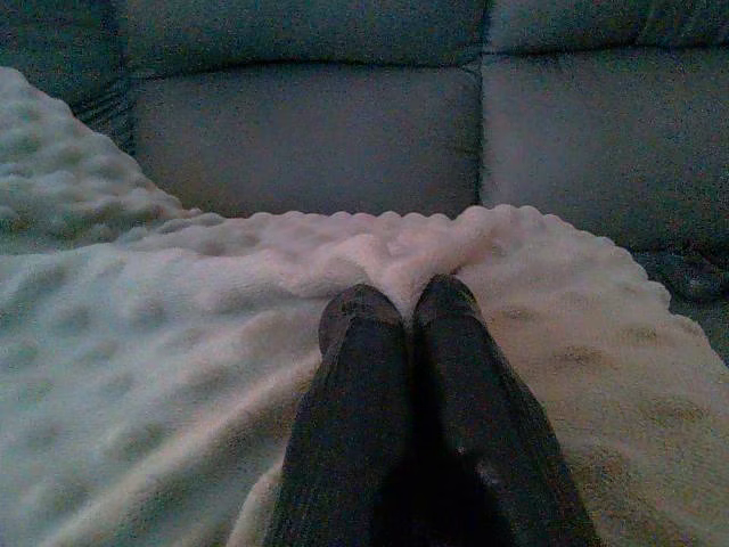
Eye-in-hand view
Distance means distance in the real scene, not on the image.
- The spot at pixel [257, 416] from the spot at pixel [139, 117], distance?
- 81 cm
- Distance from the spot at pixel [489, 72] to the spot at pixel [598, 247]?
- 61 cm
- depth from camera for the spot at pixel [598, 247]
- 16 cm
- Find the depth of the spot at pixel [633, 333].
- 12 cm
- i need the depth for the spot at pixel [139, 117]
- 76 cm
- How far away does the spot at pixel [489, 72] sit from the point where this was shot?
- 68 cm
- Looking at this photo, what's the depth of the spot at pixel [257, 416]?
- 9 cm
